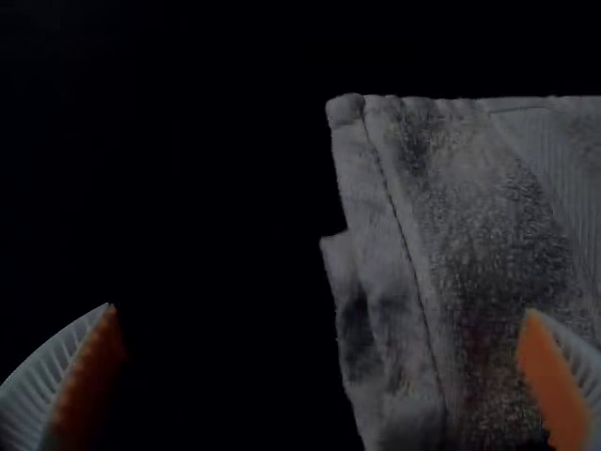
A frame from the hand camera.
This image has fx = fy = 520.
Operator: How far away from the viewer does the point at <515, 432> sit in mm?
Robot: 136 mm.
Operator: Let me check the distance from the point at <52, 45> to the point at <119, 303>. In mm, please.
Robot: 144 mm.
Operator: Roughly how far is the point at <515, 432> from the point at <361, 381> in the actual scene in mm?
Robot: 51 mm.
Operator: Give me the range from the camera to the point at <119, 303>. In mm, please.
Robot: 155 mm.
